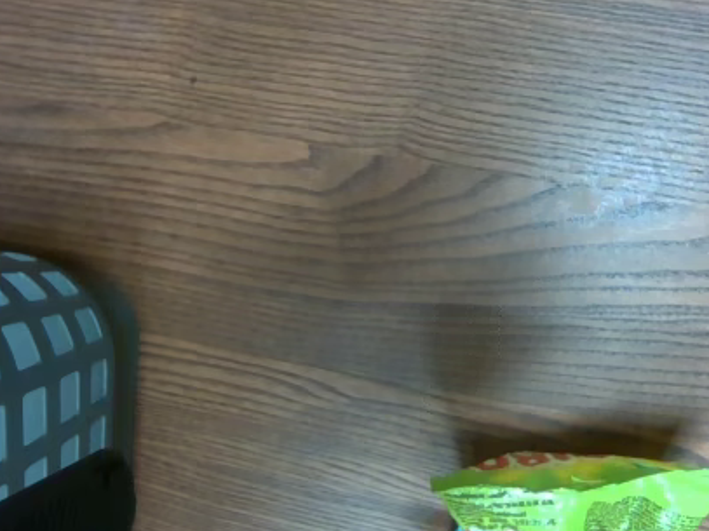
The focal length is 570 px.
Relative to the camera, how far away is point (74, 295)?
0.295 metres

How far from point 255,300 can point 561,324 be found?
0.170 meters

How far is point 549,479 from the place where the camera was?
0.795ft

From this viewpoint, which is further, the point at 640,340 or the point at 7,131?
the point at 7,131

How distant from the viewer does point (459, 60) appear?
287 mm

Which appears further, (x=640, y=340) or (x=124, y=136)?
(x=124, y=136)

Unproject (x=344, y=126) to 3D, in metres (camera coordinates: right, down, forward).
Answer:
(-0.005, -0.074, 0.306)

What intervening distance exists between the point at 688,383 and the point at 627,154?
12.4 cm

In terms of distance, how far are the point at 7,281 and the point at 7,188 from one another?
0.117 m

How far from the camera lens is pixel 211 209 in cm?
32.9

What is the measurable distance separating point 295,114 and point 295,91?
0.012m

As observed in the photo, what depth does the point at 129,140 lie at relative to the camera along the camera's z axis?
337 mm

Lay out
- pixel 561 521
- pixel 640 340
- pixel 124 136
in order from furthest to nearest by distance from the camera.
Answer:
pixel 124 136
pixel 640 340
pixel 561 521

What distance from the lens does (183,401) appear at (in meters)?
0.348

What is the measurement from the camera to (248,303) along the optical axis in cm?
33.1

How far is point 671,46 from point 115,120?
0.298 metres

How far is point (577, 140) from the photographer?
0.908 feet

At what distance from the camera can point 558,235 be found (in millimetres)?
284

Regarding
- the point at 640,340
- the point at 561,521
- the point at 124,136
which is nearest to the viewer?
the point at 561,521

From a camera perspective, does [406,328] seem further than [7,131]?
No

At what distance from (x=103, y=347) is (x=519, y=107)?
0.243 metres

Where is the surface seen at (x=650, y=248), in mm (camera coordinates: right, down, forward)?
(151, -9, 273)

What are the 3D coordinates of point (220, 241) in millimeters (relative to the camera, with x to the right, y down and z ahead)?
(-74, -13, 330)
